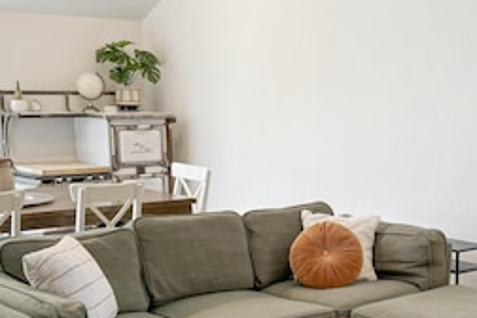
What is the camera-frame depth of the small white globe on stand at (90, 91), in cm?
684.0
